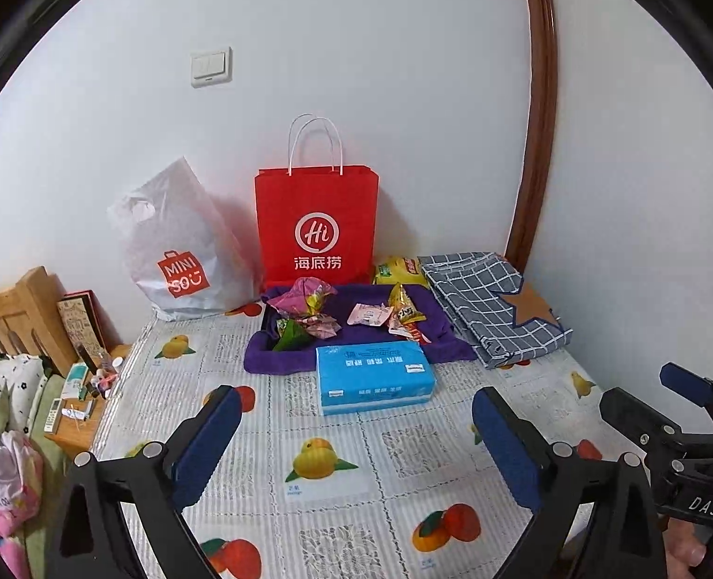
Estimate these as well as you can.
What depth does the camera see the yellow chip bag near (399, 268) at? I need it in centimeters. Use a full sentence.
The distance from the camera to the yellow chip bag near (399, 268) is 67.2 centimeters.
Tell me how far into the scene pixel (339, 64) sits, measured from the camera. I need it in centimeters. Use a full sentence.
Pixel (339, 64) has a depth from the camera of 46.8 centimeters.
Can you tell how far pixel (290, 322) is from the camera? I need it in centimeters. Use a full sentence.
The camera depth at pixel (290, 322) is 43.7 centimeters.
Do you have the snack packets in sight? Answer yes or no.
Yes.
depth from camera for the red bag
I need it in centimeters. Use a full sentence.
The red bag is at a depth of 54.1 centimeters.
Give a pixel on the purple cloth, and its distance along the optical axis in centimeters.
(358, 330), 53.1 centimeters
